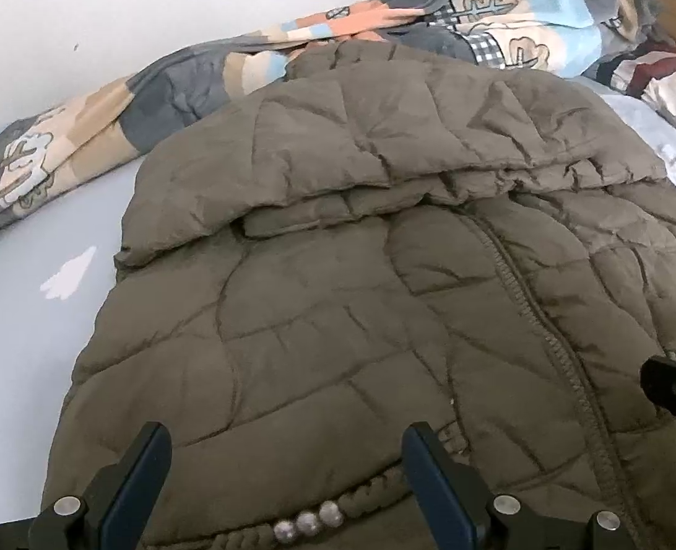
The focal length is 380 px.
From the camera's viewpoint, the farther of the surface at (140, 96) and the surface at (7, 447) is the surface at (140, 96).
The straight-line distance between the surface at (7, 447) and the surface at (15, 428) is 17 millimeters.
In this image, the depth of the surface at (200, 163) is roughly 260 millimeters.
From the lens, the surface at (130, 187) is about 470 millimeters away.
Of the surface at (182, 176) and the surface at (407, 458), nearest the camera position is the surface at (407, 458).
